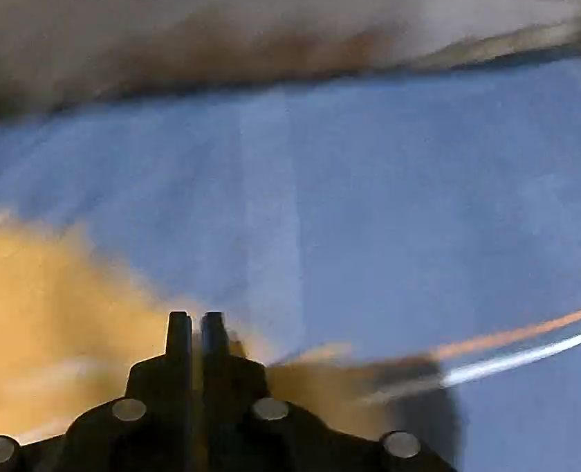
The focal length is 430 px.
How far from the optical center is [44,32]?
6.00 inches

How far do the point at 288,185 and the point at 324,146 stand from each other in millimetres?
30

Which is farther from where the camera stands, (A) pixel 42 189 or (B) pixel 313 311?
(A) pixel 42 189

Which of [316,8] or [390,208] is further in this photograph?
[390,208]

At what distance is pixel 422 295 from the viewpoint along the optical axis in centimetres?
17.1

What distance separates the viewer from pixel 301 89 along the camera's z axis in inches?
9.07

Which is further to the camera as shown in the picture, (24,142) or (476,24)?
(24,142)

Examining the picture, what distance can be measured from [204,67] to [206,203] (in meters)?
0.065

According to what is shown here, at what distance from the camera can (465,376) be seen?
15.4cm

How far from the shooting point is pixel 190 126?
223 mm

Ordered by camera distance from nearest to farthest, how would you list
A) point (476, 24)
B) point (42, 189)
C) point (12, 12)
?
point (12, 12), point (476, 24), point (42, 189)

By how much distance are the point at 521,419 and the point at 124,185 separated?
0.718 ft

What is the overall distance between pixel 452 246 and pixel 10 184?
0.244m

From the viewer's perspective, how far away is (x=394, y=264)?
7.02 inches

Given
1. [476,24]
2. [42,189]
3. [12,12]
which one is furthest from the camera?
[42,189]

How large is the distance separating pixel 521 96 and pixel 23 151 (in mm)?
315

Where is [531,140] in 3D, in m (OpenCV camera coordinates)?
(0.140, -0.050, 0.209)

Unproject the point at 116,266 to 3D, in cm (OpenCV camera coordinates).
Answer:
(-7.9, 1.5, 18.4)

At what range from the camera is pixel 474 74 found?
0.232 metres

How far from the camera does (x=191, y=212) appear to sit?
0.645ft

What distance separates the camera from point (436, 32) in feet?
0.564

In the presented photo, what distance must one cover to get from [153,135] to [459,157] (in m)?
0.166

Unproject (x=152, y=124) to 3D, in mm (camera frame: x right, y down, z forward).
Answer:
(-77, -64, 226)
